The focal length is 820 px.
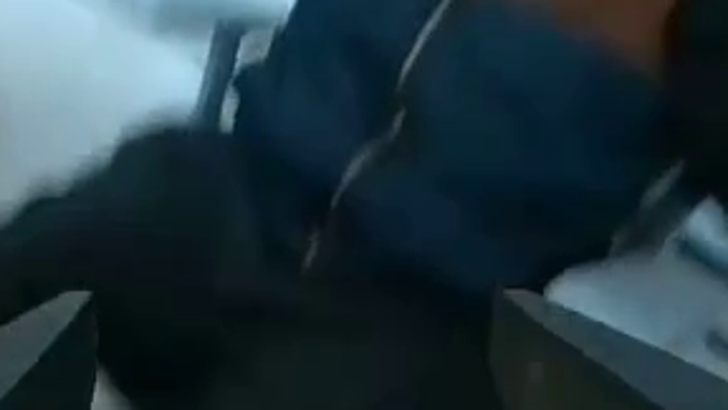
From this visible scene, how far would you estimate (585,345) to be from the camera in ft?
0.305

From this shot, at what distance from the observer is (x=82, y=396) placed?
0.093 meters

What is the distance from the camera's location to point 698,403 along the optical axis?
8.0cm

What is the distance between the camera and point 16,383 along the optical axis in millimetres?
72

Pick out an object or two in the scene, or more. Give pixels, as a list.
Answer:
- person [499,94]
